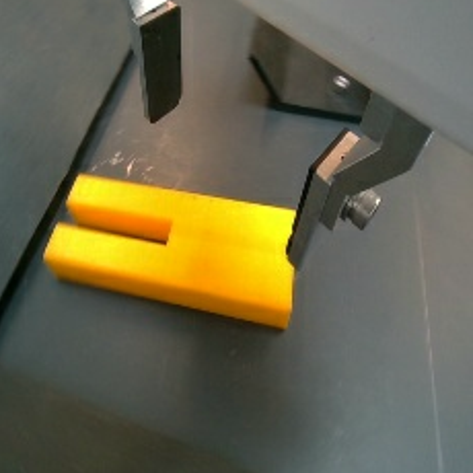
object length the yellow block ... 14.5 cm.
